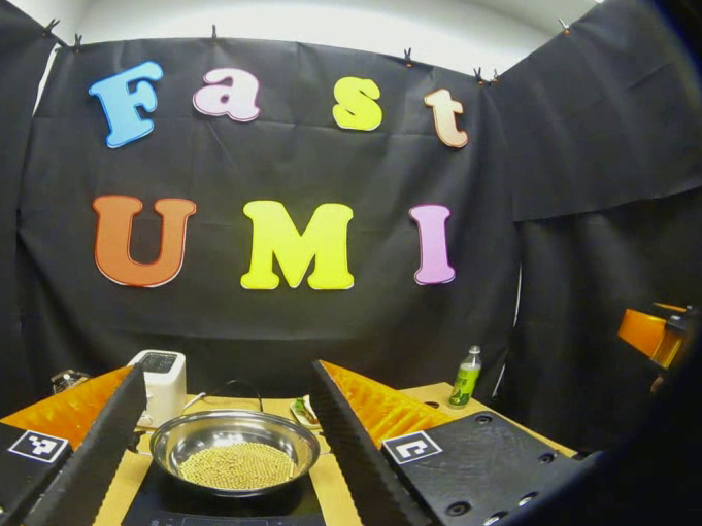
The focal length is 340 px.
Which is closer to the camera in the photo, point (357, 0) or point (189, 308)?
point (189, 308)

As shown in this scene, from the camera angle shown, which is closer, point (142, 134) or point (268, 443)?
point (268, 443)

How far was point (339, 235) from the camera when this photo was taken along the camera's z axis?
1.015 m

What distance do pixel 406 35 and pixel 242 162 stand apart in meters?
1.335

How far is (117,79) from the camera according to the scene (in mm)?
752

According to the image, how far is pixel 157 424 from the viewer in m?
0.525

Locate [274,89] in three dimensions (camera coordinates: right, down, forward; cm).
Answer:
(-22.6, -68.9, 98.3)

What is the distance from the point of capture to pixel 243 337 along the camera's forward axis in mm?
899

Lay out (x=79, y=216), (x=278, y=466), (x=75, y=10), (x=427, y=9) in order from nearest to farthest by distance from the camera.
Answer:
(x=278, y=466)
(x=79, y=216)
(x=75, y=10)
(x=427, y=9)

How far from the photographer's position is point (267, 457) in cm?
43.2

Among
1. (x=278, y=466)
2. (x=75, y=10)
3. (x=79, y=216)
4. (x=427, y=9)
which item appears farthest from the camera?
(x=427, y=9)

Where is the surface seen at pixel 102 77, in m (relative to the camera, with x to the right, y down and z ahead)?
(-0.813, -0.744, 0.727)

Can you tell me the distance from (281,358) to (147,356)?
0.401m

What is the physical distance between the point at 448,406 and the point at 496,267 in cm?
61.8

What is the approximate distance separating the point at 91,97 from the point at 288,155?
74.5 centimetres

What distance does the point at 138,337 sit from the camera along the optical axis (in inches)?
30.15

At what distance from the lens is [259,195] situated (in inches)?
37.13

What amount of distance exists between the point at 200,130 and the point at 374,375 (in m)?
1.058

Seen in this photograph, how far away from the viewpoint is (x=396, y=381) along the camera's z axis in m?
1.042

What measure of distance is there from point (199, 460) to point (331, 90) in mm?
1262

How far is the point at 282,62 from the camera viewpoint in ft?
3.298

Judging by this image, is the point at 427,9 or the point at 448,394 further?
the point at 427,9

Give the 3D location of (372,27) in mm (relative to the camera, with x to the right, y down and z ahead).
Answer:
(251, -1383, 1354)
